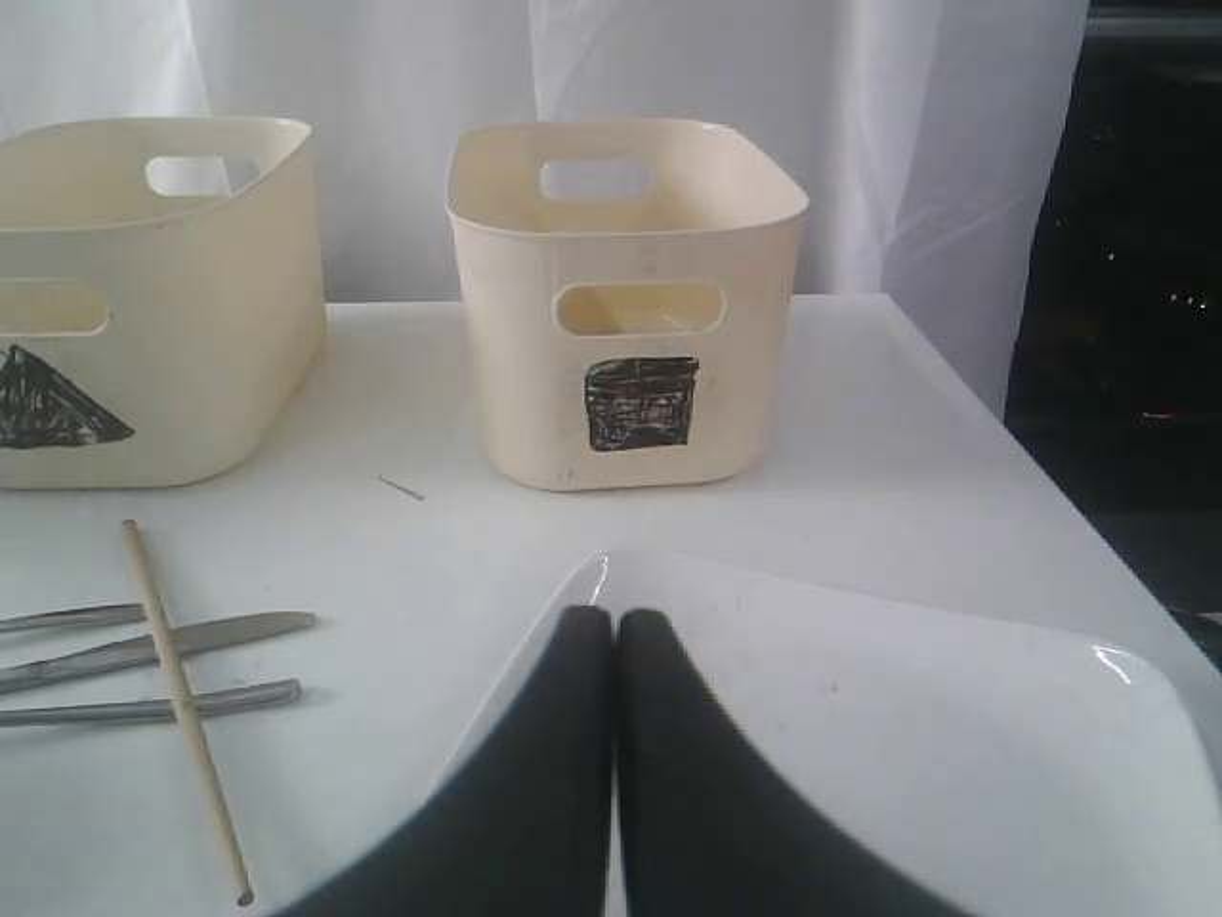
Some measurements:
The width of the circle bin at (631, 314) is 14 centimetres.
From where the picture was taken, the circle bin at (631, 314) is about 63 centimetres away.
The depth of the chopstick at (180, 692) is 35 centimetres.
